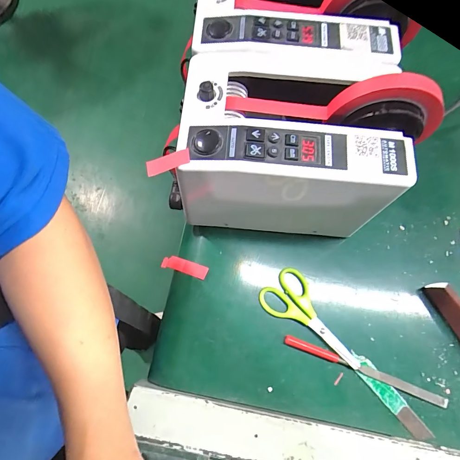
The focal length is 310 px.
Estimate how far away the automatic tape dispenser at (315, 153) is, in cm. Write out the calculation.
Edge pixels: (145, 163), (411, 185)
Actual span across the line of sight ≈ 29.6 cm
Span in pixels = √((411 − 145)² + (185 − 163)²) = 267 px
Depth = focal length × actual span ÷ span in pixels = 310 × 29.6 ÷ 267 = 34.4 cm
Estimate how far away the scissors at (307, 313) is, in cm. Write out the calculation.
Edge pixels: (278, 278), (360, 367)
Actual span across the line of sight ≈ 13.9 cm
Span in pixels = √((360 − 278)² + (367 − 278)²) = 121 px
Depth = focal length × actual span ÷ span in pixels = 310 × 13.9 ÷ 121 = 35.6 cm
